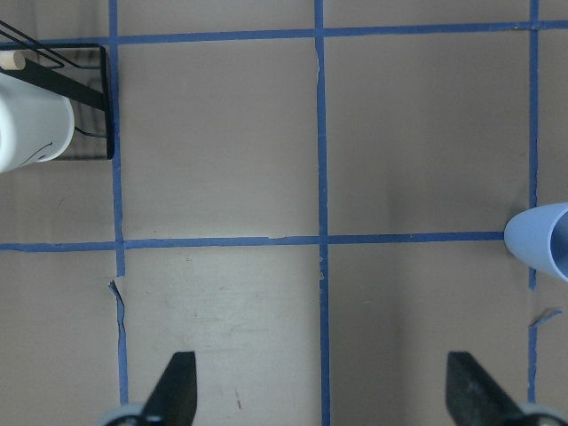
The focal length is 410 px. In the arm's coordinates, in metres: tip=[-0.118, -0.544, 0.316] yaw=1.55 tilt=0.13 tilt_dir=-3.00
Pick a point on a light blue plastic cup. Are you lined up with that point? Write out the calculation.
Light blue plastic cup: at (537, 232)
Where the gripper would land: (305, 267)
Offset right in the image ≈ 0.219 m
Offset up in the image ≈ 0.040 m
Image right, in the arm's axes = (cos(yaw), sin(yaw)) = (cos(1.55), sin(1.55)) = (0.021, 1.000)
Image up, in the arm's axes = (-sin(yaw), cos(yaw)) = (-1.000, 0.021)
Move = offset right × image right + offset up × image up = 0.219 × (0.021, 1.000) + 0.040 × (-1.000, 0.021) = (-0.035, 0.220) m
Target = tip + move = (-0.118, -0.544) + (-0.035, 0.220) = (-0.153, -0.324) m
Length of the move = √((-0.035)² + 0.220²) = 0.223 m
Lined up (within 0.02 m)? 0.223 ≥ 0.02, so no
